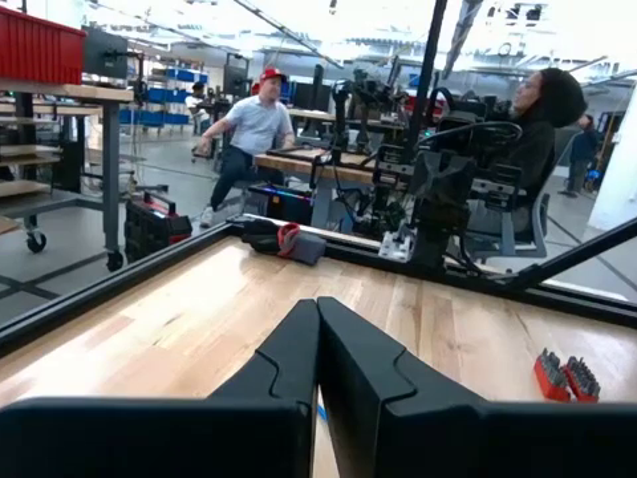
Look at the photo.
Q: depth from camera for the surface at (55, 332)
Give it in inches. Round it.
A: 16
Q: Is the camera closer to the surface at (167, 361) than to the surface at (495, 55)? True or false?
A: True.
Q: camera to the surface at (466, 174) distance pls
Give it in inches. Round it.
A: 22
